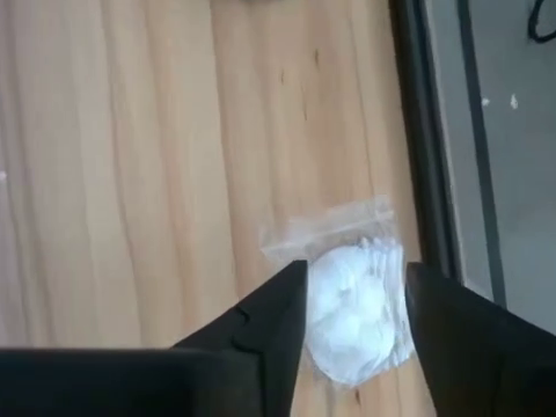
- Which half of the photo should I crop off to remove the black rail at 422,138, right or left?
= right
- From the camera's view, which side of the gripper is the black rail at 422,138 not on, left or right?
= left
